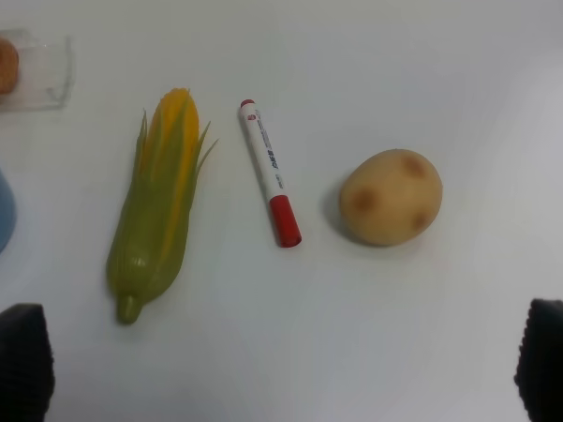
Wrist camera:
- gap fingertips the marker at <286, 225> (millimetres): 294
